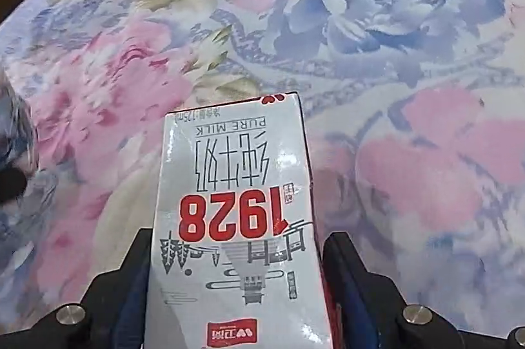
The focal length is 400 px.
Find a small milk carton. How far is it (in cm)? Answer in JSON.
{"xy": [237, 283], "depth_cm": 9.5}
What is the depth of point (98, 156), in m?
0.218
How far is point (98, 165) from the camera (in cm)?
21.3
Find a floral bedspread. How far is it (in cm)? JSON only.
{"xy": [505, 158], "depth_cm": 12.6}
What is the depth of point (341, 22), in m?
0.212
